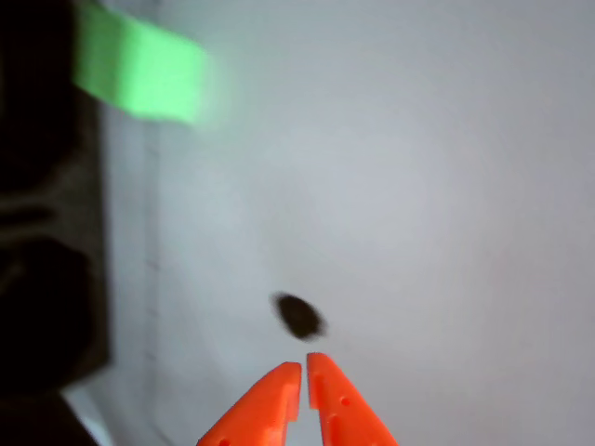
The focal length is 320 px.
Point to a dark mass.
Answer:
(45, 311)

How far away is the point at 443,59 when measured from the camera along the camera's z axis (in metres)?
0.147

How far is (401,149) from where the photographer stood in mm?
167

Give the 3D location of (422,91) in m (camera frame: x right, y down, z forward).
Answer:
(0.061, -0.065, 0.155)

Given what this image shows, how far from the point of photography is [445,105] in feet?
0.497

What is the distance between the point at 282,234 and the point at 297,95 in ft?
0.281

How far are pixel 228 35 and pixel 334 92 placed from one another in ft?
0.262

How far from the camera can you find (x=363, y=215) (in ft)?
0.612

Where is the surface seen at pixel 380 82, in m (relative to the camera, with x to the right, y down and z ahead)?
(0.043, -0.073, 0.163)

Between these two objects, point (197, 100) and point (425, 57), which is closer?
point (425, 57)

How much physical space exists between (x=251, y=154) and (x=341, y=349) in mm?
139

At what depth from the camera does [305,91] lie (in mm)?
184

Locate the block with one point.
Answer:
[139, 70]

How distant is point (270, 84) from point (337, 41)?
0.046m

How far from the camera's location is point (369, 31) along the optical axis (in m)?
0.159

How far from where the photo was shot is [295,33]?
17.8cm

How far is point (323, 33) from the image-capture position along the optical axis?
0.557 feet

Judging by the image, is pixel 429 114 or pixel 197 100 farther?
pixel 197 100
